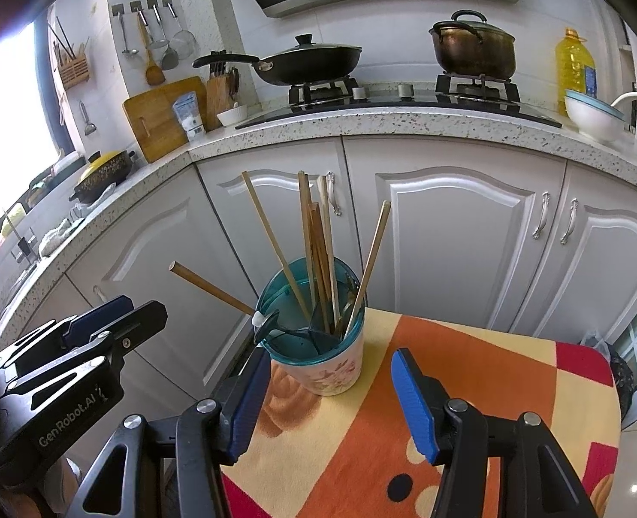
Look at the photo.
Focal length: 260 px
Depth-wise, of the point at column 167, row 208 and the point at column 391, row 147, the nearer is the point at column 391, row 147.
Straight-line distance, the point at column 244, row 216 to the point at column 391, row 147: 466 millimeters.
The picture puts the point at column 244, row 216 at a depth of 751 millimeters.
The depth at the point at column 257, row 91 is 1021 millimeters.
Of the two, the point at column 451, row 234 and the point at column 177, row 326, the one nearest the camera is the point at column 451, row 234.
The point at column 500, row 216 sits 433 millimeters from the camera.
The distance of the point at column 500, row 216 from the point at column 451, row 234 is about 119 millimeters.
